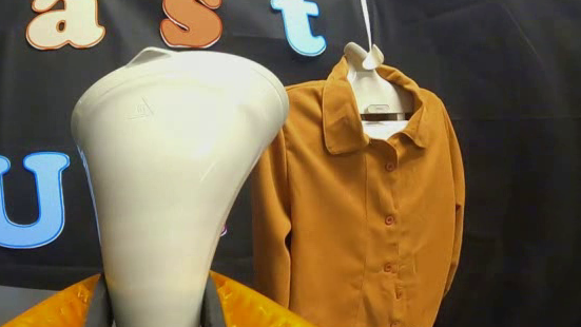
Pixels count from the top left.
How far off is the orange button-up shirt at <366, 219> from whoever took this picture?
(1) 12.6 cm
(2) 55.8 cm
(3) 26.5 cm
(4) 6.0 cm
(2) 55.8 cm
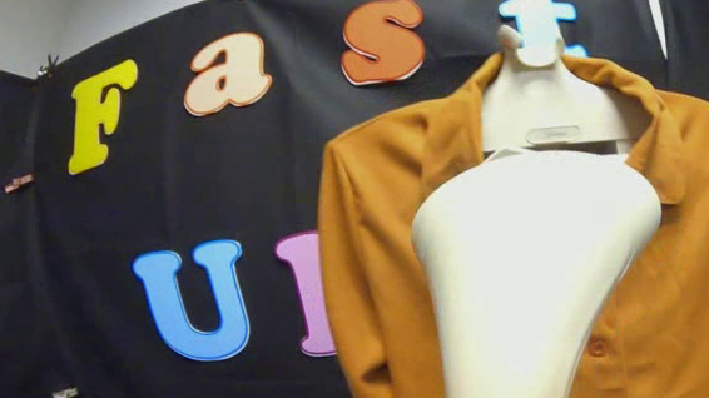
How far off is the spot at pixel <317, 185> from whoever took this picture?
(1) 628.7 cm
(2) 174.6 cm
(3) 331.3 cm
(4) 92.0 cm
(4) 92.0 cm
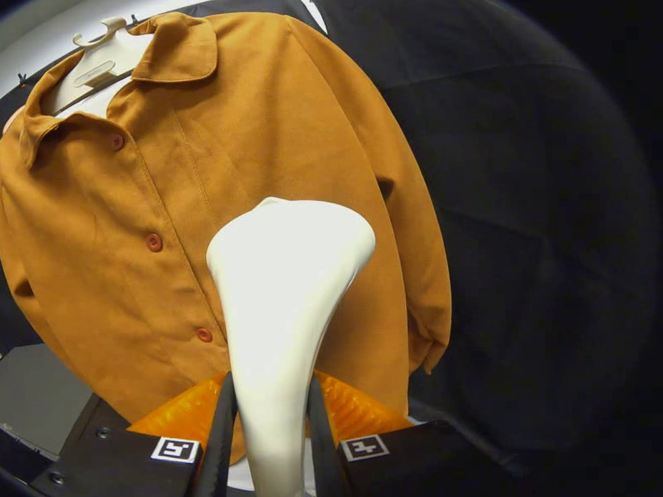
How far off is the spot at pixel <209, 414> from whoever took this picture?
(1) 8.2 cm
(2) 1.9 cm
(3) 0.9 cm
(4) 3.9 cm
(1) 8.2 cm
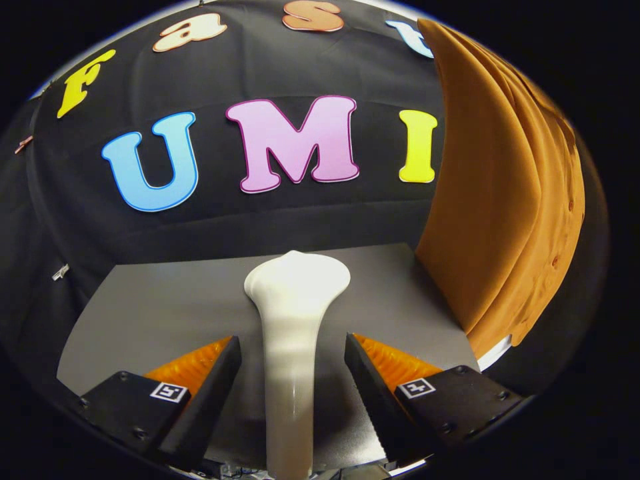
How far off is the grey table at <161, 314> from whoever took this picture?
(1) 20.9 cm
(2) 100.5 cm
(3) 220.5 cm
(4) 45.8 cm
(1) 20.9 cm
